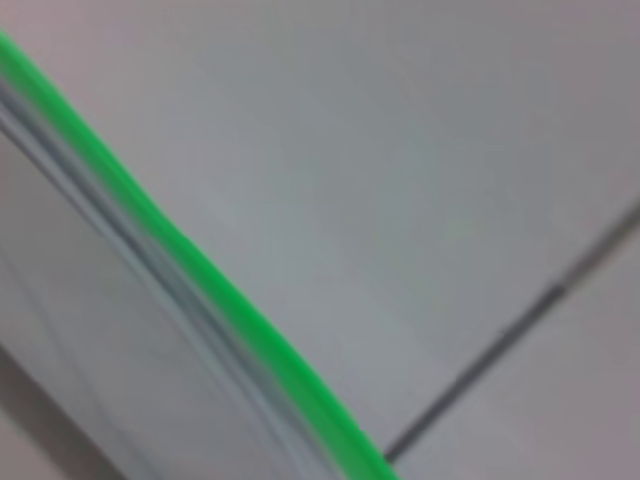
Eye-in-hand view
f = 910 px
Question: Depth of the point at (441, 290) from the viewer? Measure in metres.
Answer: Approx. 0.356 metres.

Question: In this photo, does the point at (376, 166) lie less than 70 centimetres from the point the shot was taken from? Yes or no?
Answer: Yes.

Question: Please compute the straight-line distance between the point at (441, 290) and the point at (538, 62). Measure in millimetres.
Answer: Approx. 92 millimetres.

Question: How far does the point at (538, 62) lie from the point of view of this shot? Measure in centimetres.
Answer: Approx. 32.9 centimetres.

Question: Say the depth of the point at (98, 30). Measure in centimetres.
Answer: Approx. 41.0 centimetres.

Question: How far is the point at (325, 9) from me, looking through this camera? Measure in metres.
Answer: Approx. 0.361 metres.

